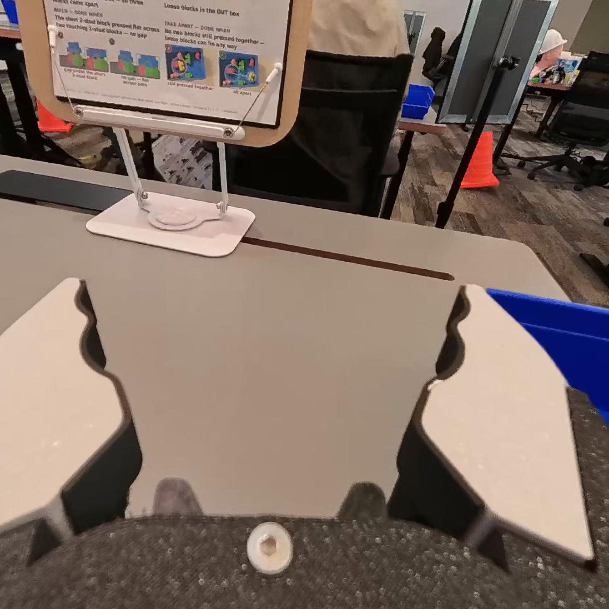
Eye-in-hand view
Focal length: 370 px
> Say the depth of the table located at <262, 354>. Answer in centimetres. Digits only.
36.5
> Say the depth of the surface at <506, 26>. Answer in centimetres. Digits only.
95.3
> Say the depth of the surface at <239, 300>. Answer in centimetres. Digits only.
42.8
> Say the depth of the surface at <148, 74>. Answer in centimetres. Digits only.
41.6
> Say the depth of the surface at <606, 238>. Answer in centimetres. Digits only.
275.4
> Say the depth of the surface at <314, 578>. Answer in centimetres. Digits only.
4.8
